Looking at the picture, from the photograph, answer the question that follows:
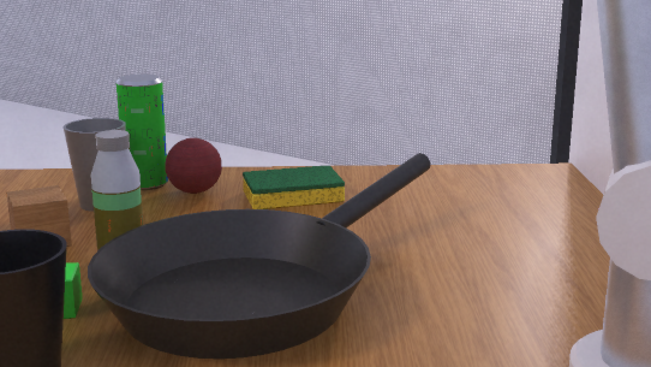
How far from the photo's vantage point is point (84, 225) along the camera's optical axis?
3.144 feet

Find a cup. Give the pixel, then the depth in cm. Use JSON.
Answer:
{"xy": [9, 306], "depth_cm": 61.1}

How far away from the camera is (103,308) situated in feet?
2.52

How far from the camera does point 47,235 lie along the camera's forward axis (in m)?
0.67

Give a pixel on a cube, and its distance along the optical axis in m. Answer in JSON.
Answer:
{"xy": [40, 211], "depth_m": 0.880}

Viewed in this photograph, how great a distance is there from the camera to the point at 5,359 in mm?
628

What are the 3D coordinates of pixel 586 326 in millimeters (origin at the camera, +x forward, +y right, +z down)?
(724, 223, 122)

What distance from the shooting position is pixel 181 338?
669 millimetres

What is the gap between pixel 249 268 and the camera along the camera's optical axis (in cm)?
83.6

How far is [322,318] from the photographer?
2.284ft

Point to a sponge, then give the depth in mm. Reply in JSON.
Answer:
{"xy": [293, 187], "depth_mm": 1002}

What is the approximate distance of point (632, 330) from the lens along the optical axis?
1.876 ft
